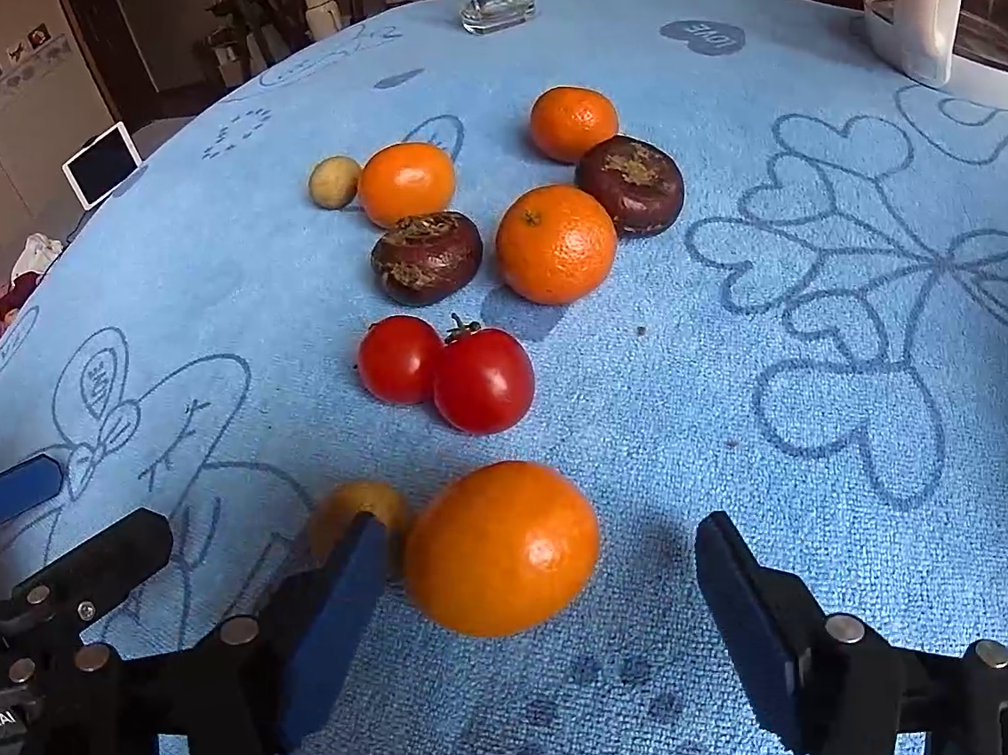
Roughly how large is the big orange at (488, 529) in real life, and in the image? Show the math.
Actual size ~ 3.4 cm
Edge pixels: (459, 480), (542, 620)
Apparent size = sqrt((542 - 459)**2 + (620 - 480)**2) = 163 px
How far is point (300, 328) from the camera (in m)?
0.20
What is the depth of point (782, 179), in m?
0.20
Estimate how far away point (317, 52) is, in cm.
42.3
